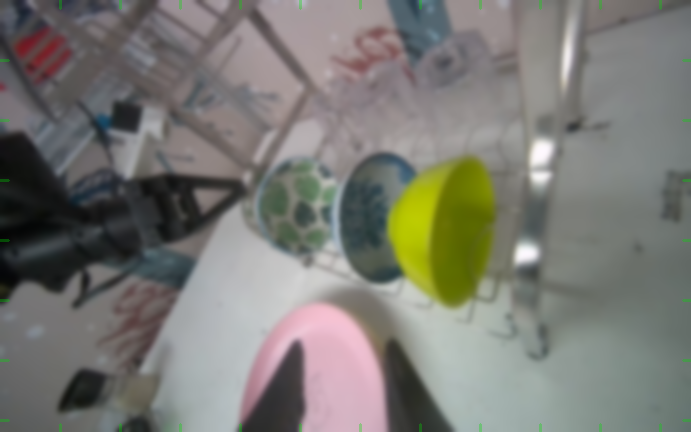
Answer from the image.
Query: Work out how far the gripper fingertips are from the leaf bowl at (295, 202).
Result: around 28.6 centimetres
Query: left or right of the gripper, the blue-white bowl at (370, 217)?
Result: right
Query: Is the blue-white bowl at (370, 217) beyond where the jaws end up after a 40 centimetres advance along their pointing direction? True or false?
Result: false
